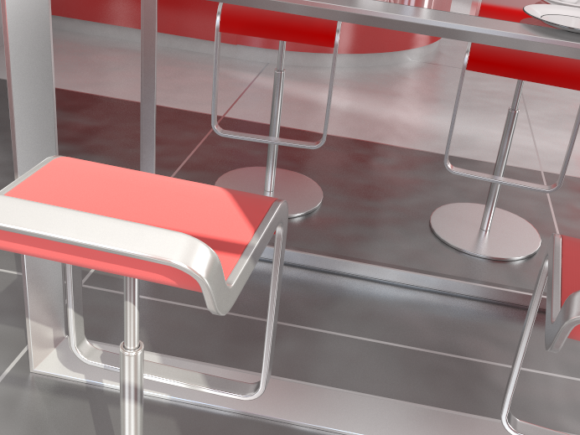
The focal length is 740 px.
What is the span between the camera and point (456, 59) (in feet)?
15.9

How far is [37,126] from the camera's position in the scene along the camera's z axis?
162cm

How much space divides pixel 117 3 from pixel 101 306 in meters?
2.67

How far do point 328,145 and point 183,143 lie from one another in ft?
2.11

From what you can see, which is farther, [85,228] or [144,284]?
[144,284]

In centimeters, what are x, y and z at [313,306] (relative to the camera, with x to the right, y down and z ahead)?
(7, 27, 223)

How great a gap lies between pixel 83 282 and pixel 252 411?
0.72 m

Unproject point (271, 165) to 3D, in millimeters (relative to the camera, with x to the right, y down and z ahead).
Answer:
(-67, -195, 2795)

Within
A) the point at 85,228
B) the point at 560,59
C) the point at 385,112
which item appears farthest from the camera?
the point at 385,112

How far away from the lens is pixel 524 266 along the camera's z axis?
2549 millimetres

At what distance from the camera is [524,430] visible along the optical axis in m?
1.42

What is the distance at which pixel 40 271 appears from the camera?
1.78 meters

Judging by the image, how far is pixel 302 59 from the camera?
4343 mm

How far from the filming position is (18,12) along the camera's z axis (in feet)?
4.87

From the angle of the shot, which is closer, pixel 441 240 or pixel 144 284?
pixel 144 284

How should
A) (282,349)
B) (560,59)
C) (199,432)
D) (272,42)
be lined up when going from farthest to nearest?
(272,42)
(560,59)
(282,349)
(199,432)

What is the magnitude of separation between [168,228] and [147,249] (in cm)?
25

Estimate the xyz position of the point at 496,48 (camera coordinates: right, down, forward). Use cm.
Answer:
(65, -53, 230)

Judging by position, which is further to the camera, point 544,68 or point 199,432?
point 544,68

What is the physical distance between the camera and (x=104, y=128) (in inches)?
128

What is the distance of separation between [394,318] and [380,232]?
1.70 ft

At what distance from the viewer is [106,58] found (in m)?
4.11

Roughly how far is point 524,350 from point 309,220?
4.72 ft
